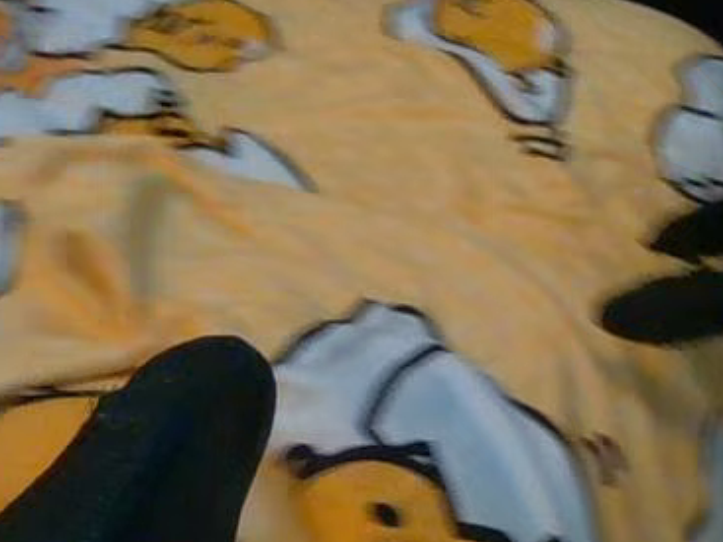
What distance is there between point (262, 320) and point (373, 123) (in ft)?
0.715

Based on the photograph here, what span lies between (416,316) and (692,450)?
0.164 meters

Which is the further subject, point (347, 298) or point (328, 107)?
point (328, 107)

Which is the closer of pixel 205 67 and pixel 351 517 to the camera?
pixel 351 517

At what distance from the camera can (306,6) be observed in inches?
25.49

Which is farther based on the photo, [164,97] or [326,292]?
[164,97]

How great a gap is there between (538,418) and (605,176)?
0.215 meters

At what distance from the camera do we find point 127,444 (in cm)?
7.2

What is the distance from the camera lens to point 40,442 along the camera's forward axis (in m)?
0.296

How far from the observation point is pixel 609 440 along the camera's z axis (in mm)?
358

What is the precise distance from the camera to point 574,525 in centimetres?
31.1

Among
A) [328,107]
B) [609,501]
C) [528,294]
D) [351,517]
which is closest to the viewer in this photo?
[351,517]

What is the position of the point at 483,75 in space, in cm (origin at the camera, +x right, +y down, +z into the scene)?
(8.6, -13.5, 56.0)

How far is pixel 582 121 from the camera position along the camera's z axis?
53.9 centimetres

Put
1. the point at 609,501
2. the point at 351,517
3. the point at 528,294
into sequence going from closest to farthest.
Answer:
the point at 351,517 < the point at 609,501 < the point at 528,294

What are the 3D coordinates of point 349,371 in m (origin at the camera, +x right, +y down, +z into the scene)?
(-0.004, 0.041, 0.322)

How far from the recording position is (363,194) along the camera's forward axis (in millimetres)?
465

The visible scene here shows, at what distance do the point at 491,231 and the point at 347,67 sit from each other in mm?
194

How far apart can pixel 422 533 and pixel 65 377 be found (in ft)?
0.485

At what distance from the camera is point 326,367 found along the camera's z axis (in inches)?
12.61

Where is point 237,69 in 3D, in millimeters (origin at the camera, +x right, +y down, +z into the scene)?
(-83, -137, 571)

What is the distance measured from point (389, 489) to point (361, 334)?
81 mm

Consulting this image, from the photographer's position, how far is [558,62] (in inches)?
23.32
